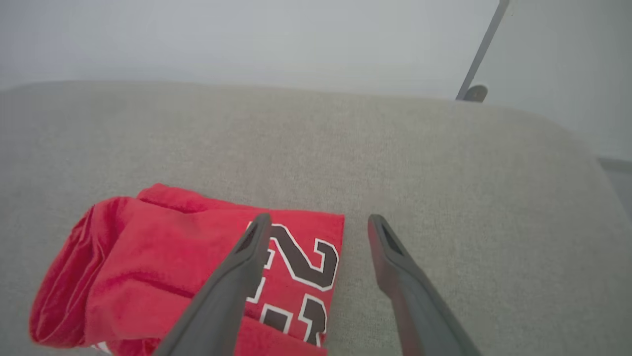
Does the spot at [157, 23] appear deeper in the image than the spot at [209, 325]?
Options: No | Yes
Yes
Determine the distance from the spot at [157, 23] to the spot at [416, 74].
Options: 54 cm | 33 cm
54 cm
How far is the spot at [221, 161] from where the picture was taken?
Options: 29 cm | 58 cm | 41 cm
29 cm
I need the depth offset of the spot at [437, 66] relative to the spot at [124, 322], please.
Options: 16 cm | 32 cm | 66 cm
32 cm
Please report the distance between the lens and the spot at [416, 74].
Options: 25 cm | 95 cm | 49 cm | 187 cm
49 cm
